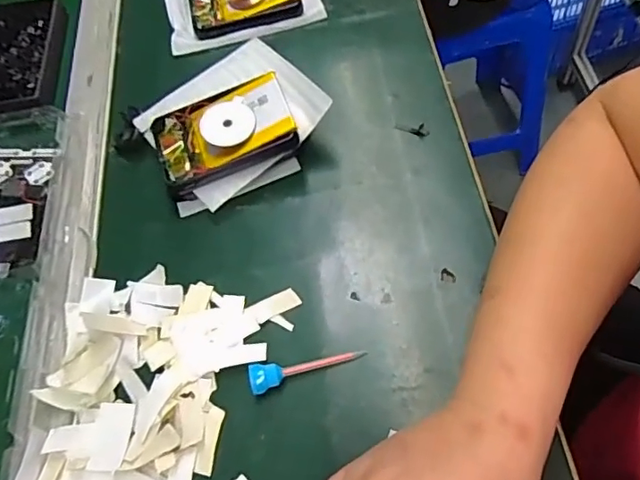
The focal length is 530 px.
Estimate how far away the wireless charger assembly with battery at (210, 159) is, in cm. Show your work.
Edges: (161, 163), (290, 110)
True size ≈ 10.8 cm
Apparent size = √((290 − 161)² + (163 − 110)²) = 139 px
Depth = focal length × true size ÷ apparent size = 530 × 10.8 ÷ 139 = 41.2 cm
